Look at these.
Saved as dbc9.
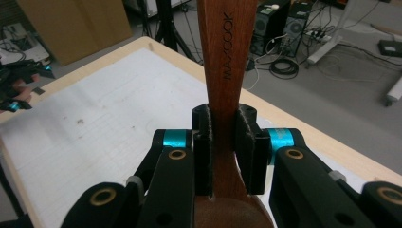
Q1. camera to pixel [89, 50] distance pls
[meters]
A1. 1.91 m.

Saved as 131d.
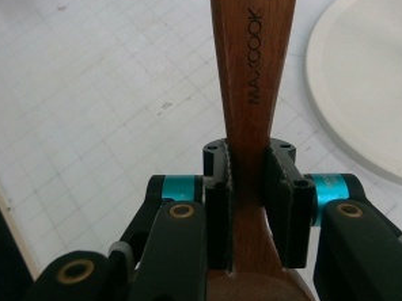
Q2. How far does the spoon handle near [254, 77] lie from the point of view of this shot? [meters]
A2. 0.08 m.

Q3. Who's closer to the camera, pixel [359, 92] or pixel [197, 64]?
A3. Pixel [359, 92].

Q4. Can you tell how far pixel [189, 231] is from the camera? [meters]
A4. 0.06 m.

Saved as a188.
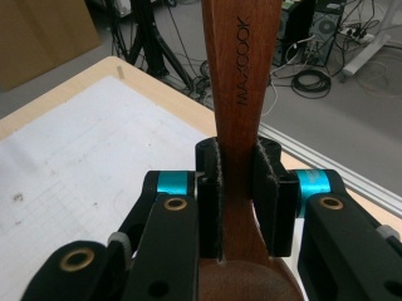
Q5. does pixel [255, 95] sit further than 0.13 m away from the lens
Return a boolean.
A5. False

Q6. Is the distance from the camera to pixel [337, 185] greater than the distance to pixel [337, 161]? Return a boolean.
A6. False

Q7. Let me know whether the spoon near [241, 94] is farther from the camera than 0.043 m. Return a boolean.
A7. True

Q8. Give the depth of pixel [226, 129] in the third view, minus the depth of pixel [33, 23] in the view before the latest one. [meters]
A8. -0.25 m.

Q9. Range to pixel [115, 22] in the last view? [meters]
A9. 1.36 m.

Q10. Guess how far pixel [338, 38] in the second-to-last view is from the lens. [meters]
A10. 0.25 m.

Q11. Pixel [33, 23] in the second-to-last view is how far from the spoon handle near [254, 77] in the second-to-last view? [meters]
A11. 0.35 m.

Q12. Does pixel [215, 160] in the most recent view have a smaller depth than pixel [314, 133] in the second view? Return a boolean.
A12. True

